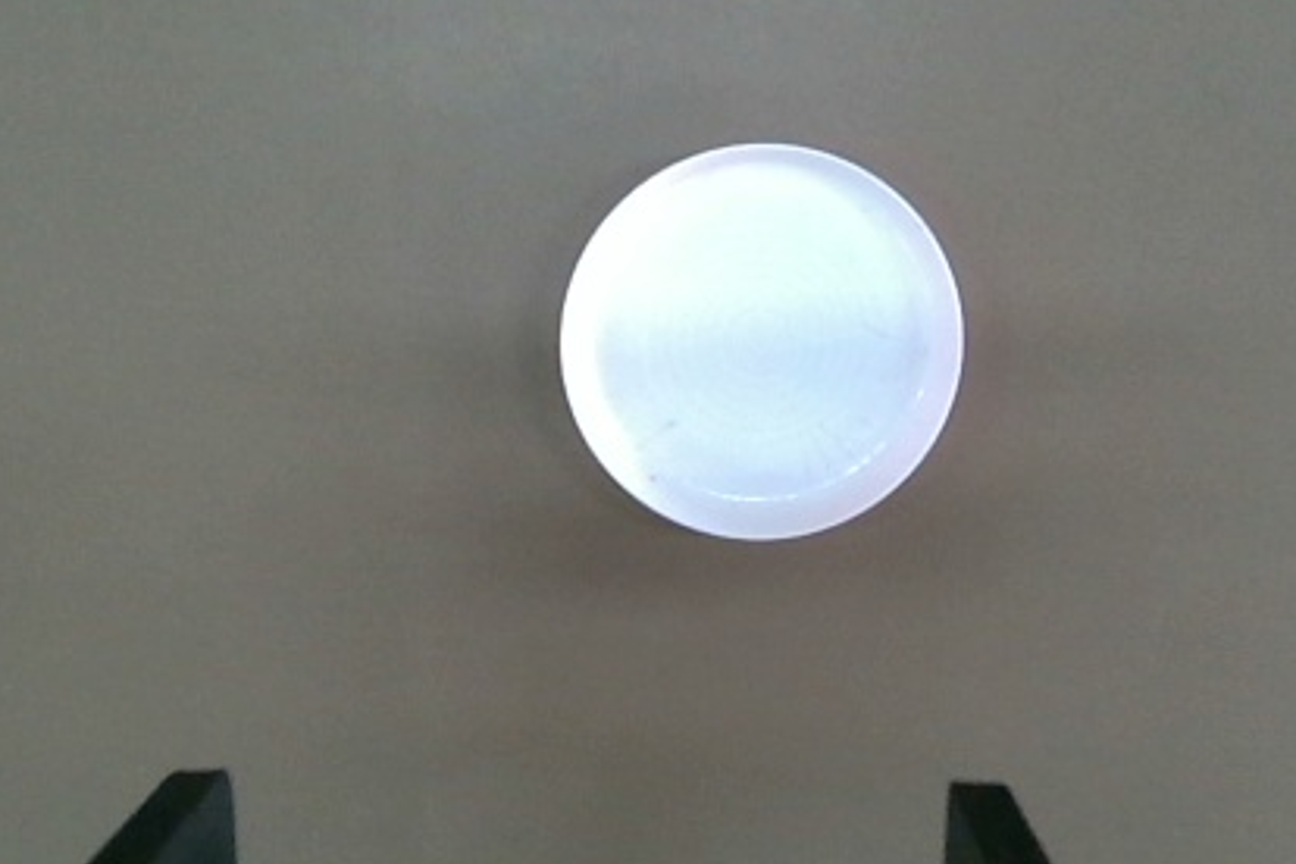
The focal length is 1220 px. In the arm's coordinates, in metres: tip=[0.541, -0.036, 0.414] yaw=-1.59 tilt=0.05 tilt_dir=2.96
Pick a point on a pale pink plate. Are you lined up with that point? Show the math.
Pale pink plate: at (762, 342)
Where the gripper would land: (656, 348)
Offset right in the picture ≈ 0.050 m
Offset up in the picture ≈ 0.002 m
Picture right, in the arm's axes = (cos(yaw), sin(yaw)) = (cos(-1.59), sin(-1.59)) = (-0.019, -1.000)
Picture up, in the arm's axes = (-sin(yaw), cos(yaw)) = (1.000, -0.019)
Move = offset right × picture right + offset up × picture up = 0.050 × (-0.019, -1.000) + 0.002 × (1.000, -0.019) = (0.001, -0.050) m
Target = tip + move = (0.541, -0.036) + (0.001, -0.050) = (0.542, -0.086) m
Length of the move = √(0.001² + (-0.050)²) = 0.050 m
Lined up (within 0.02 m)? 0.050 ≥ 0.02, so no
